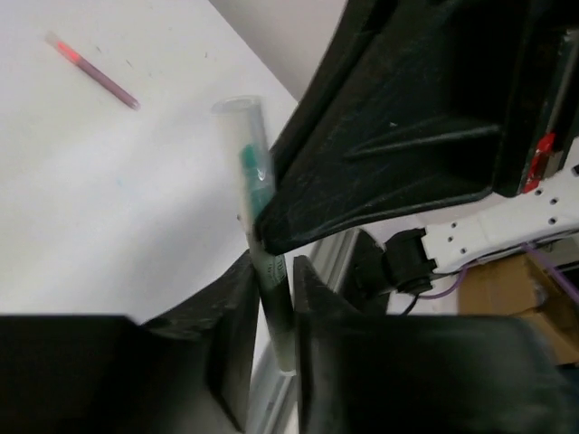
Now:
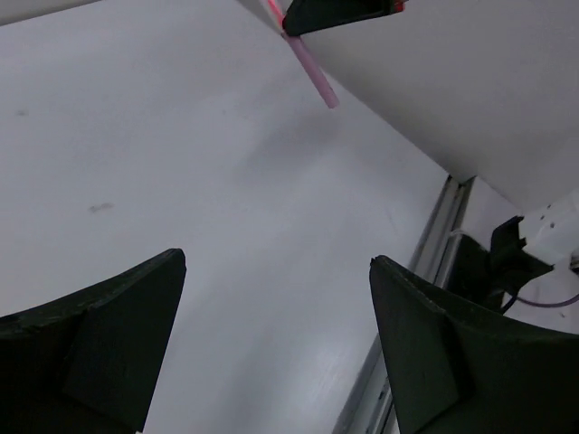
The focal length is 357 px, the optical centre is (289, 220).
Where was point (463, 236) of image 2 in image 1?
[361, 231]
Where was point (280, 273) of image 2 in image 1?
[159, 268]
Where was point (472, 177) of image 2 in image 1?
hidden
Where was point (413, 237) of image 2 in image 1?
hidden
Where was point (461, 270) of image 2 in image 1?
[358, 267]
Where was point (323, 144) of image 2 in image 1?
hidden
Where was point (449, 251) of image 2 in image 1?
[347, 247]
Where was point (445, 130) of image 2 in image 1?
hidden
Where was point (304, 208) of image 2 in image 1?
[196, 188]
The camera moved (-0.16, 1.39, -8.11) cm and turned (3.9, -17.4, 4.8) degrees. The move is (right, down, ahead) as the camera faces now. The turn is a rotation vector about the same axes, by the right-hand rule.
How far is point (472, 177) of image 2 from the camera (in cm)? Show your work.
Same point in image 1: hidden, so can't triangulate
Estimated depth ≈ 79.4 cm
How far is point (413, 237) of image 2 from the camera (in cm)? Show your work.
Same point in image 1: hidden, so can't triangulate
Estimated depth ≈ 62.3 cm
